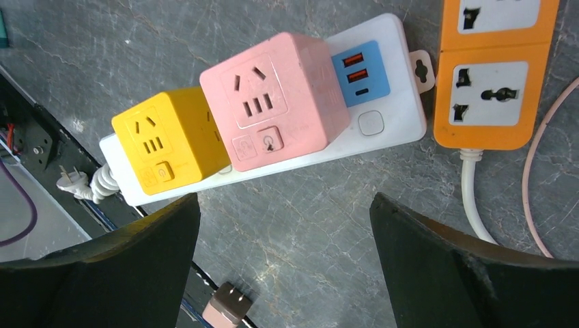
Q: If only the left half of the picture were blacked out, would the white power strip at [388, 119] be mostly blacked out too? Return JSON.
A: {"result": "no"}
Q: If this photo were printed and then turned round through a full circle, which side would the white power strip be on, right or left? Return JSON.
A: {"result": "right"}
